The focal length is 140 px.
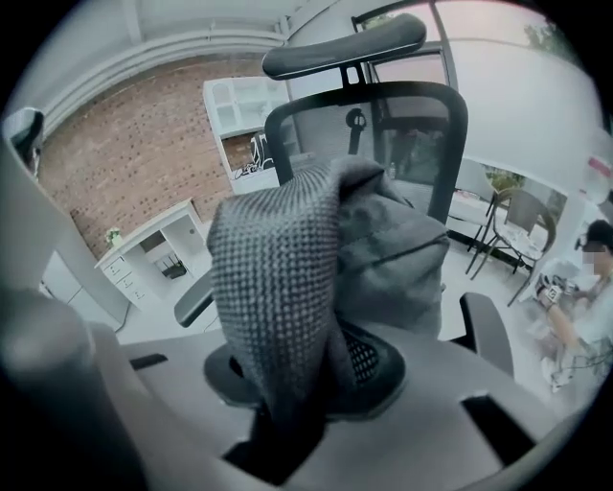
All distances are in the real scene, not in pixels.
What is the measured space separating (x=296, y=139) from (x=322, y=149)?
8.1cm

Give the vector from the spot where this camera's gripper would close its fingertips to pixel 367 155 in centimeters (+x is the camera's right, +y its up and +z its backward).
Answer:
(15.5, 26.3, -19.6)

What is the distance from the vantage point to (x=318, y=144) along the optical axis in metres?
0.34

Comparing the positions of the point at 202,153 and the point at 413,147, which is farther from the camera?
the point at 202,153

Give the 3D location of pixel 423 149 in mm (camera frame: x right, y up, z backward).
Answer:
(263, 210, -235)

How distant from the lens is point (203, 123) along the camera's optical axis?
1171 millimetres

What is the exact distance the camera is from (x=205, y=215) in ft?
5.34

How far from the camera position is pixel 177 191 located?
1.31m

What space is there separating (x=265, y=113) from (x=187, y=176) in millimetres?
1208

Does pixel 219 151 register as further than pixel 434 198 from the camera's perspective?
Yes

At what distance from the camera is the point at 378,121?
25.4 cm

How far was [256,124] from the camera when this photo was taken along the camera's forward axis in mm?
1486

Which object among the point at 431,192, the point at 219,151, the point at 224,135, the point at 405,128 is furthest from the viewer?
the point at 219,151

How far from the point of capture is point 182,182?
4.301ft

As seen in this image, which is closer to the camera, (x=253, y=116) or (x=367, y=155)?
(x=367, y=155)

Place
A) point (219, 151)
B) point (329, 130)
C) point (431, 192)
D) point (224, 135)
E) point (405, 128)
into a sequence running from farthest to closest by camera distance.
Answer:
1. point (219, 151)
2. point (224, 135)
3. point (329, 130)
4. point (431, 192)
5. point (405, 128)

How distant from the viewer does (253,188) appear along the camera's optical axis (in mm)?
1311

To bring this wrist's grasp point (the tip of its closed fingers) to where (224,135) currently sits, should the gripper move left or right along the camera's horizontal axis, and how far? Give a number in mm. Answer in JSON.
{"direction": "left", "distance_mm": 878}

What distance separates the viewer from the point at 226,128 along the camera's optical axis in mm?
1178

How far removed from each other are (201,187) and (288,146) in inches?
67.00

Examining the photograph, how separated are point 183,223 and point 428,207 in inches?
80.98

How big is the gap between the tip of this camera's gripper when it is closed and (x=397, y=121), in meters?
0.41

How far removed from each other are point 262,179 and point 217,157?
30.90 inches

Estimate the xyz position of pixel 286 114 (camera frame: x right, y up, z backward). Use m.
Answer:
(-0.054, 0.364, -0.328)

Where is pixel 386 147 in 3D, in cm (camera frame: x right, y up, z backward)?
(18.7, 22.3, -27.4)

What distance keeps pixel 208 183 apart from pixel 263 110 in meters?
1.13
